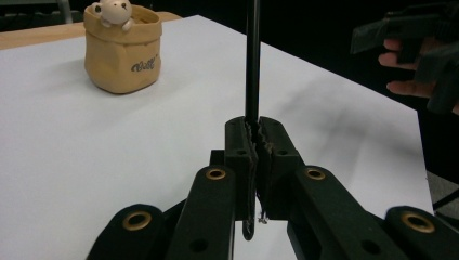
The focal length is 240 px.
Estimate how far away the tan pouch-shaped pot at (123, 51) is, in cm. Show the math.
Actual size ~ 7.6 cm
Edge pixels: (86, 47), (159, 47)
Apparent size = 159 - 86 = 73 px
Depth = focal length * actual size / apparent size = 240 * 7.6 / 73 = 25.0 cm
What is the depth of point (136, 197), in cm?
17.9
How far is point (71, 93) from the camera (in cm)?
25.2
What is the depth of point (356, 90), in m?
0.436
